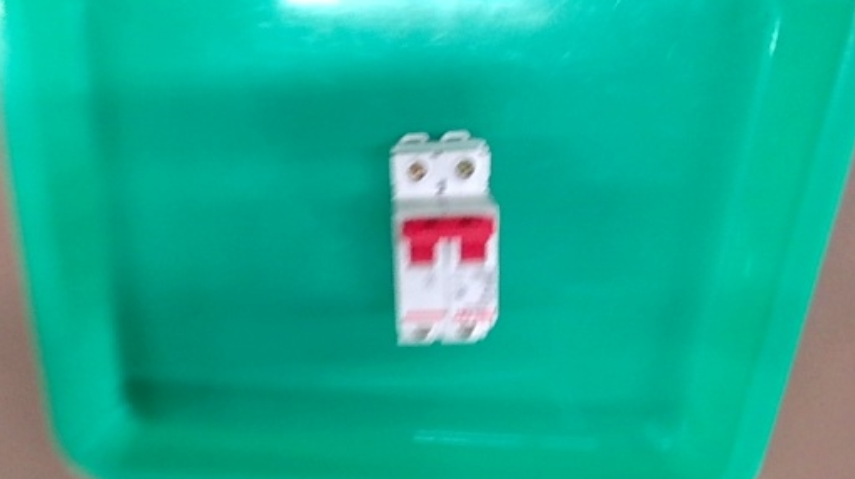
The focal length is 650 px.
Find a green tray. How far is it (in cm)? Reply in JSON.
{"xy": [215, 57], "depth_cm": 27.1}
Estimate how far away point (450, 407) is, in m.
0.321
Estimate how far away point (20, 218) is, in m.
0.275
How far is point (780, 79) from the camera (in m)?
0.254
